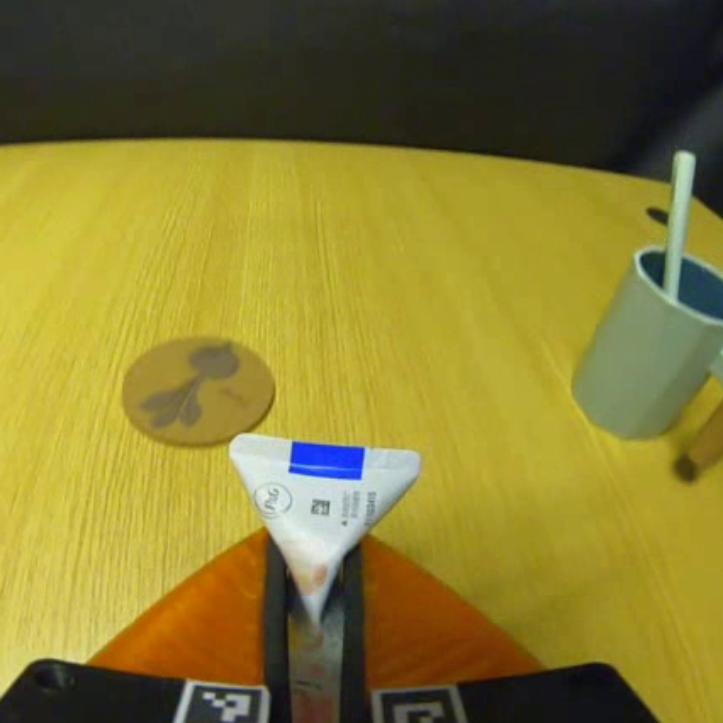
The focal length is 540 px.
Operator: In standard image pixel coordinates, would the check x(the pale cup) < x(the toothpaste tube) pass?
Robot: no
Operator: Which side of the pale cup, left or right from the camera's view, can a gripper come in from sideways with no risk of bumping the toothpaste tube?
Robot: right
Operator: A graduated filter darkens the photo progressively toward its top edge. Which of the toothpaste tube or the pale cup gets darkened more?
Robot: the pale cup
